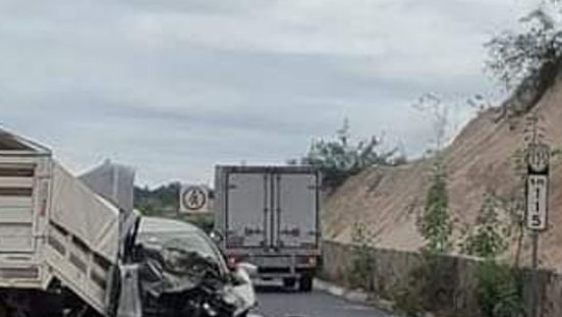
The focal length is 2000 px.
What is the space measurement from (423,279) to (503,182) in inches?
969

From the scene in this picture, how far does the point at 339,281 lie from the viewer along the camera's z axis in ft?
161

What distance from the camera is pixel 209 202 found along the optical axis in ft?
217

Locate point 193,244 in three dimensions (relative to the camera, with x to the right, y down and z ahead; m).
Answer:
(-1.01, 0.99, 23.24)

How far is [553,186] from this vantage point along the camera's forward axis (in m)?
52.0

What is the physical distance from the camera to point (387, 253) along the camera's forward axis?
41.6m

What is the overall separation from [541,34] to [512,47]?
130cm

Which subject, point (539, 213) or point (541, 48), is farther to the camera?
point (541, 48)

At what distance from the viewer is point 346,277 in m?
47.5

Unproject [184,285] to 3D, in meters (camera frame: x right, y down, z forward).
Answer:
(-1.07, 1.41, 22.19)

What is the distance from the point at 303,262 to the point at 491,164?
649 inches

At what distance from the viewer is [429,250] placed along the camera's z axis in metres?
36.6

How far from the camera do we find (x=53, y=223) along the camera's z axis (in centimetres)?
1873

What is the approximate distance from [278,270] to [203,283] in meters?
24.9

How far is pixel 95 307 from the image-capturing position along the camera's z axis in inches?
774

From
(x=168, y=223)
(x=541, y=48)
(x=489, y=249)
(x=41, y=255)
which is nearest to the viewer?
(x=41, y=255)

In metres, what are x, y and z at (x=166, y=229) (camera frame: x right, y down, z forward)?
(-1.36, 0.85, 23.82)

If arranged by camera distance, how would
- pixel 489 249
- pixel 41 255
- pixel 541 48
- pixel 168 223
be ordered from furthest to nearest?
pixel 541 48 → pixel 489 249 → pixel 168 223 → pixel 41 255

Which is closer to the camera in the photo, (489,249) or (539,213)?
(539,213)

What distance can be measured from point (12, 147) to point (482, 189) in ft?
139

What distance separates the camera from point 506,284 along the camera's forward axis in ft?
94.6

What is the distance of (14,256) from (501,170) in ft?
142
